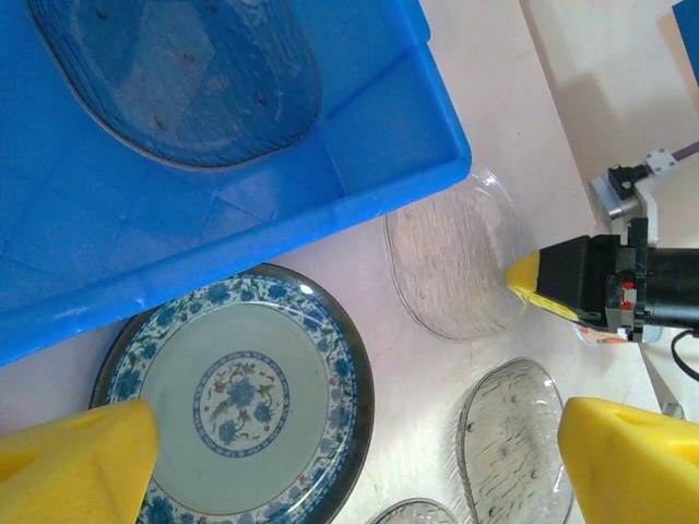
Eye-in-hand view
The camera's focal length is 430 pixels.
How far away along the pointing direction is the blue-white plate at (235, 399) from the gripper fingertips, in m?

0.101

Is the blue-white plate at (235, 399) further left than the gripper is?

Yes.

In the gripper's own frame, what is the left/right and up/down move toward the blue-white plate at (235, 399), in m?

0.062 to the left / 0.090 down

